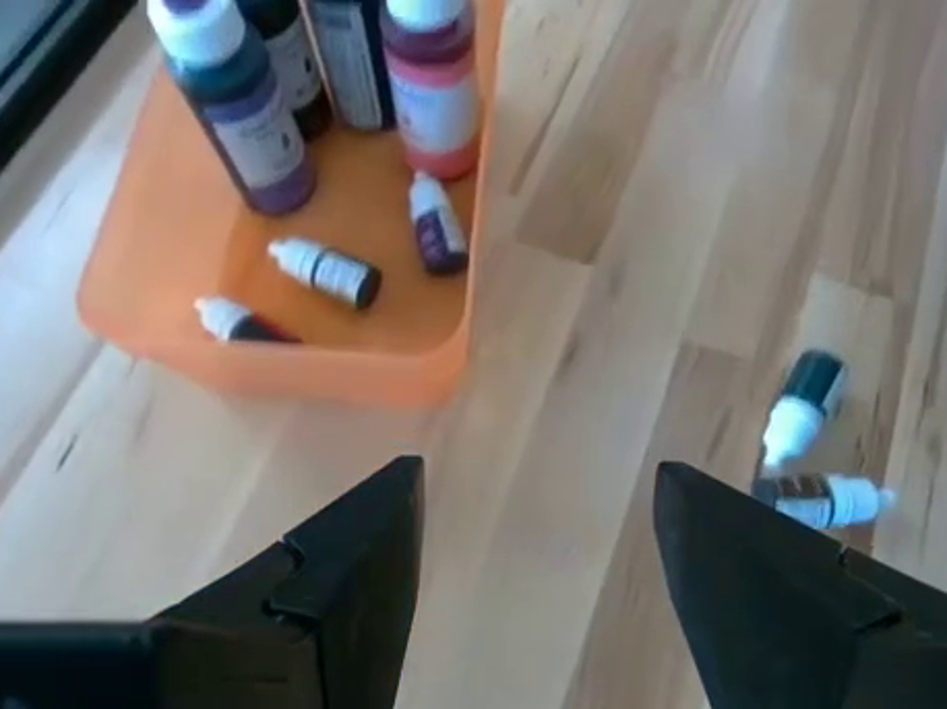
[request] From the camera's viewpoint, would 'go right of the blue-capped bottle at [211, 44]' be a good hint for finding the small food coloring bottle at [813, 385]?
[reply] Yes.
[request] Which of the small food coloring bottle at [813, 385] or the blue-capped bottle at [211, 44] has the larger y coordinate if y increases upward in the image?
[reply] The blue-capped bottle.
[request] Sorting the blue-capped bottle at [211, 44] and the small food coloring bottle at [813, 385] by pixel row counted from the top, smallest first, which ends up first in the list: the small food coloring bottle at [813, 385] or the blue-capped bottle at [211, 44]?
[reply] The blue-capped bottle.
